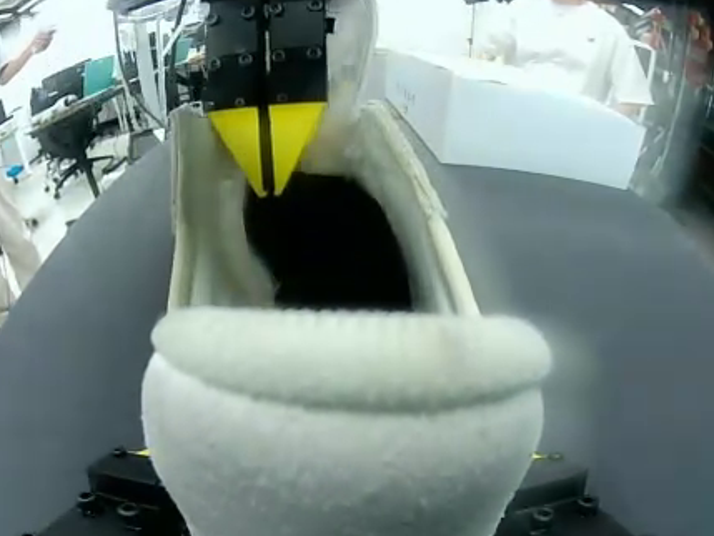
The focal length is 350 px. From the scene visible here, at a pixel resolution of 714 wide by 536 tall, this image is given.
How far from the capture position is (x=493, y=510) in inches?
1.79

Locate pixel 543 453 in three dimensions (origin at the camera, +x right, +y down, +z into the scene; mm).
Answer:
(84, 79, 123)

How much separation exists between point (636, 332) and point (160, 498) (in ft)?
0.87

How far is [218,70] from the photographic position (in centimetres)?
10.9

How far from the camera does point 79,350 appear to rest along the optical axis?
159mm

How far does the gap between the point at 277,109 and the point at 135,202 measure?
0.890ft

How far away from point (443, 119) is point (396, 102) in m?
0.24

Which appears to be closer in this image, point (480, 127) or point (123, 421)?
point (123, 421)

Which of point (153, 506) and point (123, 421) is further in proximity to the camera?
point (123, 421)

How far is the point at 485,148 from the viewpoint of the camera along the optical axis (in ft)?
1.15

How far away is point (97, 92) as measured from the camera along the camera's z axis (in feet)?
5.21

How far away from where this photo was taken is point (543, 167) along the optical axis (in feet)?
1.19

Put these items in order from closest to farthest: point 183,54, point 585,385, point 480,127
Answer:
point 585,385 → point 480,127 → point 183,54

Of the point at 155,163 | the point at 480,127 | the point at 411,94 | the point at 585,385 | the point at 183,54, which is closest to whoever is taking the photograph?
the point at 585,385

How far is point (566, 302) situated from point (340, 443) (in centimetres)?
21.2

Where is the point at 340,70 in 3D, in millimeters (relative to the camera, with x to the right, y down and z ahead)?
(-6, -82, 129)

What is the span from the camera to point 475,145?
34.9 centimetres

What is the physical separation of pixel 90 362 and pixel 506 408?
0.683 feet

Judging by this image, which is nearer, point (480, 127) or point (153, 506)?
point (153, 506)

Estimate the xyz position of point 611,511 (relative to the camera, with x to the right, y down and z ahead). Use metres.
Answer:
(0.116, 0.102, 0.095)

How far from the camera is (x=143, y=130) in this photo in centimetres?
160.3

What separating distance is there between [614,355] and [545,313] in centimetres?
5.4

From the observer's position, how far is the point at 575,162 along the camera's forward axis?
14.06 inches
